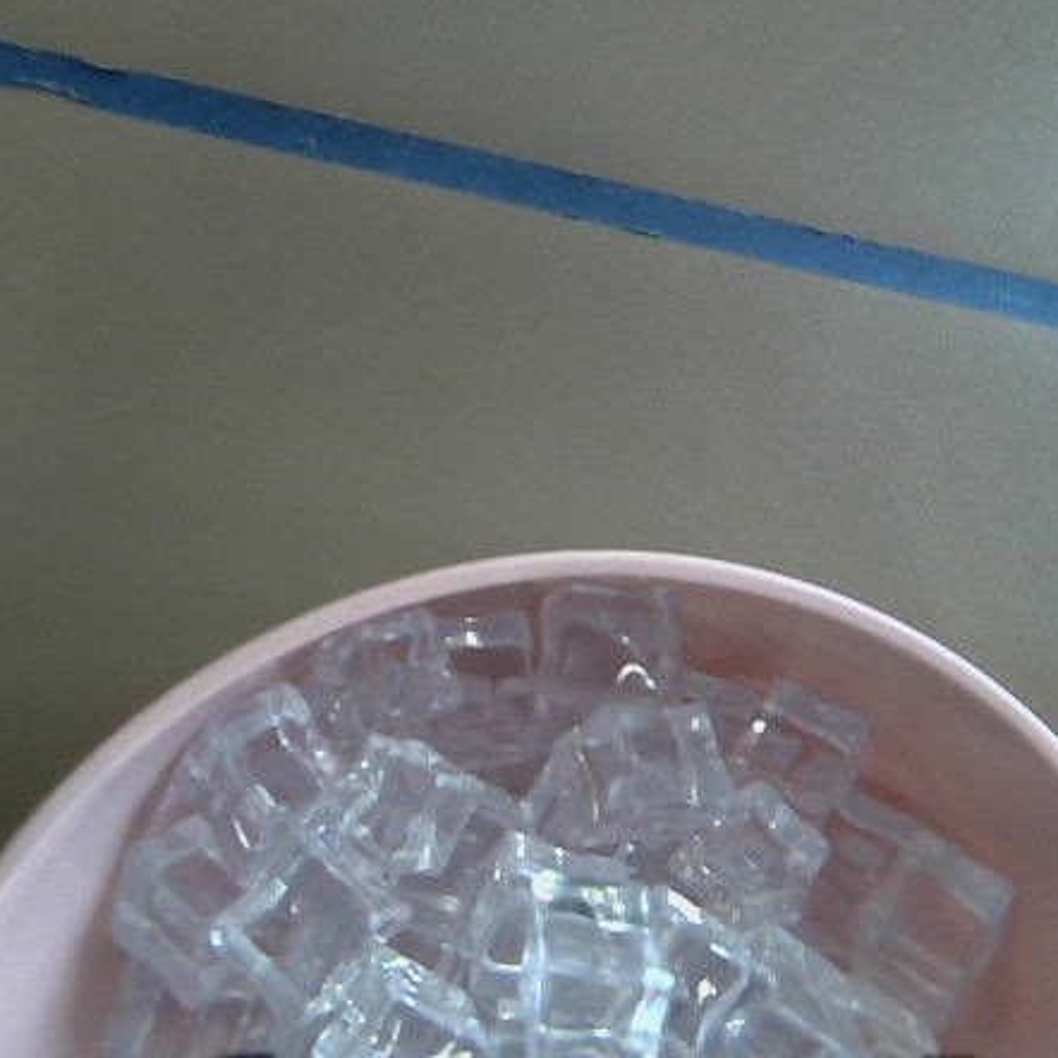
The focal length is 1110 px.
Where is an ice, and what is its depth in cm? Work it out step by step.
Position in the image: (748, 867)
Endpoints: (711, 911), (800, 817)
Size in pixels = sqrt((800 - 711)^2 + (911 - 817)^2) = 129 px
Physical size ≈ 2.4 cm
Depth = focal length * physical size / size in pixels = 1110 * 2.4 / 129 = 20.7 cm
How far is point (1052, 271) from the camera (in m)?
0.26
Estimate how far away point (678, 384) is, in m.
0.26
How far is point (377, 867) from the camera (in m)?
0.20
